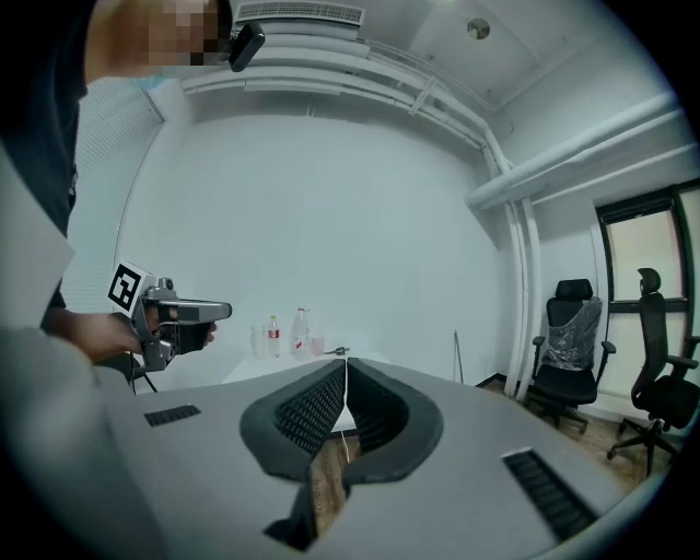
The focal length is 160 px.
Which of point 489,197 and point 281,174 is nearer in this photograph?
point 281,174

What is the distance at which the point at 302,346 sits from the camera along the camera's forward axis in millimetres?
854

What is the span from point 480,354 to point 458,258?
3.479 ft

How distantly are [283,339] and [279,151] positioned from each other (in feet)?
4.517

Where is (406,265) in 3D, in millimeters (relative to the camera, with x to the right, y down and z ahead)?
(432, -89, 1214)

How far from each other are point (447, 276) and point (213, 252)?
1.797 meters

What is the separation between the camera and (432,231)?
1.314 metres

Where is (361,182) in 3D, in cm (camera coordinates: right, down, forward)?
(9.4, -74.0, 118.3)

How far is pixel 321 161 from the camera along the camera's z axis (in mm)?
1119

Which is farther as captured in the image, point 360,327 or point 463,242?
point 463,242

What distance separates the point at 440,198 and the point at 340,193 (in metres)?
0.977

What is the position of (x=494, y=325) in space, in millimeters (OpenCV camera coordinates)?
(1634, 546, 1463)

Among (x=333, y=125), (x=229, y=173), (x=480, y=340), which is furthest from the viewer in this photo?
(x=480, y=340)

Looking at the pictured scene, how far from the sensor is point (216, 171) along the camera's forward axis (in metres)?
0.915

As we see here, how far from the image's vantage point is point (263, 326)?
0.913 meters

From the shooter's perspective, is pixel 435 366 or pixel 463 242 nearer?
pixel 435 366

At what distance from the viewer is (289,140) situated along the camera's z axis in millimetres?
1071

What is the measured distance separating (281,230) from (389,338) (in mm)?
1056

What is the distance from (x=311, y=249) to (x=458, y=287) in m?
1.306

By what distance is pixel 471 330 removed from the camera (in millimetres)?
1357

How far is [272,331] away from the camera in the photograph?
0.882 meters

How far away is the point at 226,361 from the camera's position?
84.9 cm

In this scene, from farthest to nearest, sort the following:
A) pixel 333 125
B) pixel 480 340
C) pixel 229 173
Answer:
1. pixel 480 340
2. pixel 333 125
3. pixel 229 173
